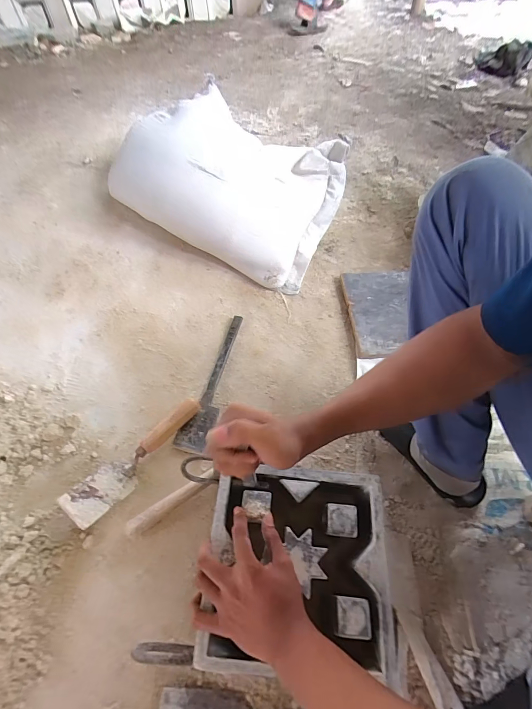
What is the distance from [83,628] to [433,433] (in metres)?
0.599

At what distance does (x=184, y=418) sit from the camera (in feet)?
2.034

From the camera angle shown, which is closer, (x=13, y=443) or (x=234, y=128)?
(x=13, y=443)

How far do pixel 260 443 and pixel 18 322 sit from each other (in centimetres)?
76.1

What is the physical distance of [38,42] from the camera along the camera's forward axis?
1.674m

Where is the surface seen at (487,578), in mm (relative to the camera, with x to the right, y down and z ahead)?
(356, 361, 535)

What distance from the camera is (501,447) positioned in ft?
2.106

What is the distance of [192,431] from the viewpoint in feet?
2.075

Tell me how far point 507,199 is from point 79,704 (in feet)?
2.785

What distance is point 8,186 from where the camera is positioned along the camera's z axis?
3.351ft

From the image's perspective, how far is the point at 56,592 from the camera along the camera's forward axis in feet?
1.672

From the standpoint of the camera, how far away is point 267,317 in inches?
31.26

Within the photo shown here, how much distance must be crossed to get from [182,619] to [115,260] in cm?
80.0

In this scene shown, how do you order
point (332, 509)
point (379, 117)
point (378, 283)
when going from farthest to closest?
point (379, 117)
point (378, 283)
point (332, 509)

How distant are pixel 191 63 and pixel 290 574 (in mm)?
1997

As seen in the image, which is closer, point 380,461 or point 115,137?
point 380,461

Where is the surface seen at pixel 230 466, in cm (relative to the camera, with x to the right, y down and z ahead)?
(-3.6, 11.5, 34.1)

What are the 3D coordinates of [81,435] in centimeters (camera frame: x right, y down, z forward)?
(-35.3, 15.5, 63.9)

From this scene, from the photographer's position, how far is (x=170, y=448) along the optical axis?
0.619 m

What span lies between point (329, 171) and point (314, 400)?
67.1 cm

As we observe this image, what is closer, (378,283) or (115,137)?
(378,283)

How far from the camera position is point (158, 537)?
55.5 centimetres

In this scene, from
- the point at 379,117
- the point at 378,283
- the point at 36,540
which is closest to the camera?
the point at 36,540
